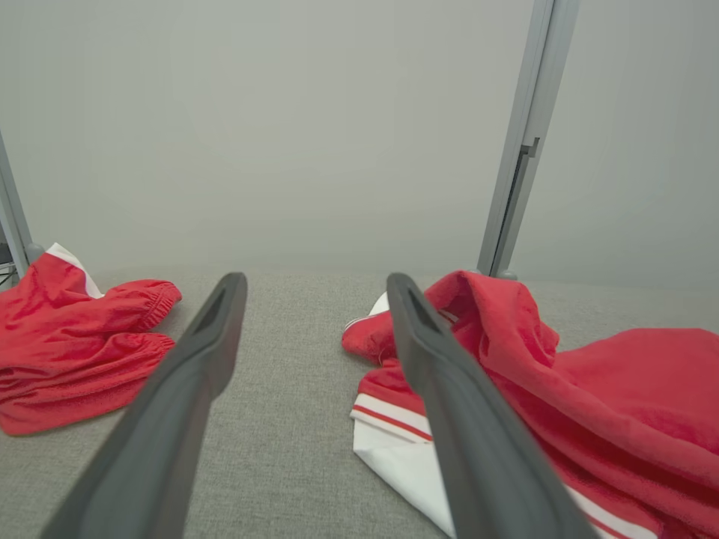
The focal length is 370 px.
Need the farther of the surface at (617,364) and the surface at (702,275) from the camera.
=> the surface at (702,275)
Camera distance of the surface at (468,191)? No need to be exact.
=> roughly 69 cm
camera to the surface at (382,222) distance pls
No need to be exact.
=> roughly 71 cm
